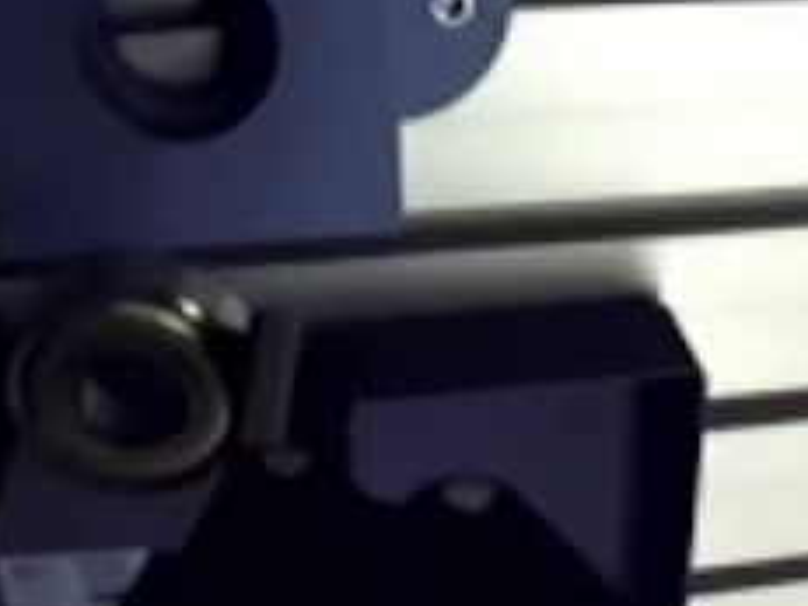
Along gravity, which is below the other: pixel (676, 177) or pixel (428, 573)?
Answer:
pixel (676, 177)
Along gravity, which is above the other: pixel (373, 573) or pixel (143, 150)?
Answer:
pixel (373, 573)
